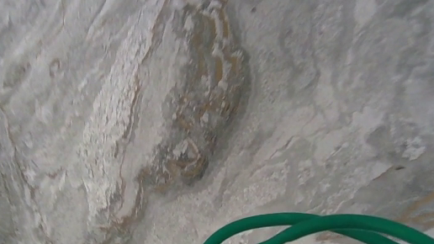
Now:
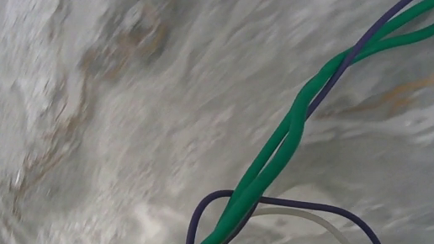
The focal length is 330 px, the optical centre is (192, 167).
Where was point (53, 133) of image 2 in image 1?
[108, 227]
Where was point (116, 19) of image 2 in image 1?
[167, 149]
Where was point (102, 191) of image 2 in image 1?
out of view
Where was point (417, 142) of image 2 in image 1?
out of view
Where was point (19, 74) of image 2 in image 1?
[87, 178]
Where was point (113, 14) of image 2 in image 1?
[166, 145]
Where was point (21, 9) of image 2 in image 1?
[95, 132]
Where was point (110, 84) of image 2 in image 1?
[159, 195]
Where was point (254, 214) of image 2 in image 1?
out of view
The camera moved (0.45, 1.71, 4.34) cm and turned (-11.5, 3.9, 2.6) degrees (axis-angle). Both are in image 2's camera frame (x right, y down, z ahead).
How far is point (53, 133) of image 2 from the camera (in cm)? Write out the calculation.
In image 1: (108, 227)
Lens distortion: small
Without the rotation = (108, 227) rotated by (11.5, -3.9, -2.6) degrees = (87, 165)
Disparity in x = 87 − 53 = 34 px
Pixels from centre = 87 − 192 = -105 px
Depth = (focal length × move right − pixels from centre × move ahead) ÷ disparity = (330 × 0.45 − (-105) × 4.34) ÷ 34 = (148.5 − (-455.7)) ÷ 34 = 604.2 ÷ 34 = 17.8 cm
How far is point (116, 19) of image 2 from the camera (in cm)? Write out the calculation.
In image 1: (167, 149)
Lens distortion: small
Without the rotation = (167, 149) rotated by (11.5, -3.9, -2.6) degrees = (141, 82)
Disparity in y = 82 − 19 = 63 px
Pixels from centre = 82 − 167 = -85 px
Depth = (focal length × move down − pixels from centre × move ahead) ÷ disparity = (330 × 1.71 − (-85) × 4.34) ÷ 63 = (564.3 − (-368.9)) ÷ 63 = 933.2 ÷ 63 = 14.8 cm
